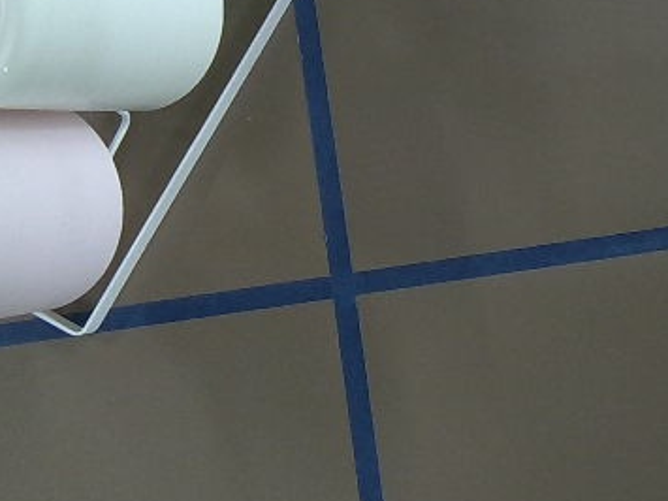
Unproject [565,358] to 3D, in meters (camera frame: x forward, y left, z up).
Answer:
(0.375, -0.100, -0.047)

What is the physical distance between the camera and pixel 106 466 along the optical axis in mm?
395

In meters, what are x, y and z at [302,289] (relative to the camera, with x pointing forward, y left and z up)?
(0.388, 0.014, -0.017)

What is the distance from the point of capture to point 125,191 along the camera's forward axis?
0.397m

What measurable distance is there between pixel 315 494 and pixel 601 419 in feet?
0.415

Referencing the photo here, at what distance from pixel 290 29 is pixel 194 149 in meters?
0.069

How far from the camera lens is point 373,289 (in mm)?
385

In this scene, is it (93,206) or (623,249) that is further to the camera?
(623,249)

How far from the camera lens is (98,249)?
0.299 m

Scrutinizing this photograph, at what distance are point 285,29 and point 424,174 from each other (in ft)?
0.298

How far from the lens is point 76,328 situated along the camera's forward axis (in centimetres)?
39.3

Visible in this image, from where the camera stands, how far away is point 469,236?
0.381 meters

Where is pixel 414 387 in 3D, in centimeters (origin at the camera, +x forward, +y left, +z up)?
(38.2, -3.5, -5.9)

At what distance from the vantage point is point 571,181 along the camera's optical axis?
0.376m

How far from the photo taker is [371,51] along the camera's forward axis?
388 mm

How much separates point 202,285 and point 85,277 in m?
0.095

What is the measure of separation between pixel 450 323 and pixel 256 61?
14.5 centimetres

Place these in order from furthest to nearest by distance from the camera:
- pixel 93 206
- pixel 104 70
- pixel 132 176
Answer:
pixel 132 176 > pixel 93 206 > pixel 104 70

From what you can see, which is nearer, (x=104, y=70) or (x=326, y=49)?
(x=104, y=70)

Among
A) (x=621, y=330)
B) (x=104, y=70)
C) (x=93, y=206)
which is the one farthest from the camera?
(x=621, y=330)

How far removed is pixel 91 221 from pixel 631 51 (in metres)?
0.239

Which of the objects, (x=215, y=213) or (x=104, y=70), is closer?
(x=104, y=70)

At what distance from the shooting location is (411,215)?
1.259 feet
